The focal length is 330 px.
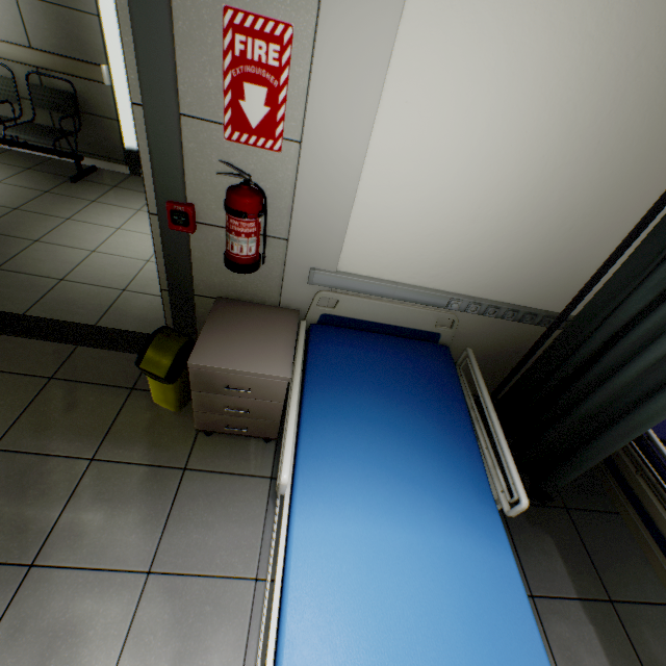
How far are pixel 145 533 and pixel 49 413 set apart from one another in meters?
0.98

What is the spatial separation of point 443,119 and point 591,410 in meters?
1.64

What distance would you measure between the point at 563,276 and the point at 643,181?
1.82 feet

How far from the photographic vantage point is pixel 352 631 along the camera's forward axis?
1.12m

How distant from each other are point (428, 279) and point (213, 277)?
129 centimetres

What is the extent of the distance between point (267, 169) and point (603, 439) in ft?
7.05

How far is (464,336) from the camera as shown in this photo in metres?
2.30

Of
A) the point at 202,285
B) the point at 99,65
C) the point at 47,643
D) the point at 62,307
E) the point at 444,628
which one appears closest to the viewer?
the point at 444,628

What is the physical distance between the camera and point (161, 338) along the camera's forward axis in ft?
6.37

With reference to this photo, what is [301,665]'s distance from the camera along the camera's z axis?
103 cm

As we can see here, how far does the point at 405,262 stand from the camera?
192 centimetres

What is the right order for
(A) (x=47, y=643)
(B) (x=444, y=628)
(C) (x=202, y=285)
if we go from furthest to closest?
(C) (x=202, y=285)
(A) (x=47, y=643)
(B) (x=444, y=628)

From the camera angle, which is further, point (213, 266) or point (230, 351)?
point (213, 266)

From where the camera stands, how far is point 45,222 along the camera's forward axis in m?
3.40

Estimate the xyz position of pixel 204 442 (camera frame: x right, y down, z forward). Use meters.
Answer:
(-0.80, 0.68, 2.07)

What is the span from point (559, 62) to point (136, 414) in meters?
2.78

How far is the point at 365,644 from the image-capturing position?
3.61 ft

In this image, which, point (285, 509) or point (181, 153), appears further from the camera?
point (181, 153)

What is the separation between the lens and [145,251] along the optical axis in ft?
11.1

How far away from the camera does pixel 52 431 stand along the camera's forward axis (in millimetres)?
1932

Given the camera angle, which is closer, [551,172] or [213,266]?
[551,172]

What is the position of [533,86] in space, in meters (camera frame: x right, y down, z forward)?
(0.83, -1.01, 1.37)

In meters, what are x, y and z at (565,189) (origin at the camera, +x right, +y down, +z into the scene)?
(1.15, -0.71, 1.65)
